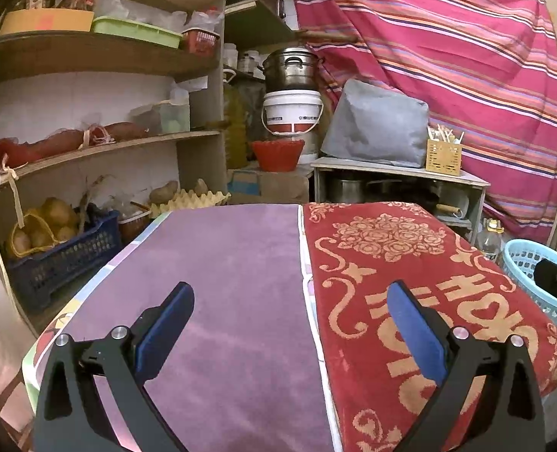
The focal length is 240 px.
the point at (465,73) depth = 75 cm.
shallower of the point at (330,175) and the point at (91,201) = The point at (91,201).
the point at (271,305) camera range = 28 cm.
